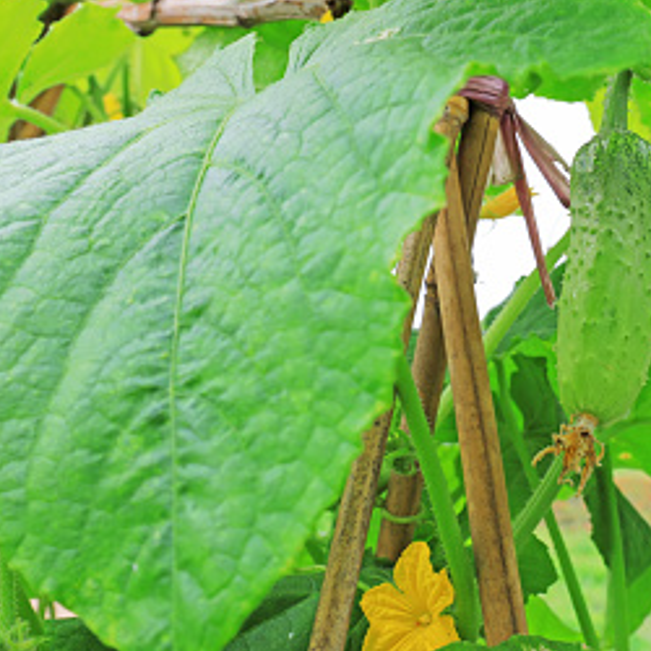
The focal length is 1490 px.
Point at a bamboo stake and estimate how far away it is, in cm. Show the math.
Position in the image: (475, 430)
Opposite edges: (449, 175), (506, 639)
Apparent size = sqrt((506 - 449)**2 + (639 - 175)**2) = 467 px
True size ~ 16.8 cm
Depth = focal length * true size / apparent size = 1490 * 16.8 / 467 = 53.6 cm
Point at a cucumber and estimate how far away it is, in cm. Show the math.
Position in the image: (610, 279)
Opposite edges: (589, 433), (623, 131)
Apparent size = sqrt((623 - 589)**2 + (433 - 131)**2) = 304 px
True size ~ 10.7 cm
Depth = focal length * true size / apparent size = 1490 * 10.7 / 304 = 52.4 cm
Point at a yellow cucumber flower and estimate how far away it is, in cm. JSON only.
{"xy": [407, 615], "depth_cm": 54.9}
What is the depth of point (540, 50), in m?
0.417
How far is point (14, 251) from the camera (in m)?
0.416
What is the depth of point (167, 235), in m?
0.406
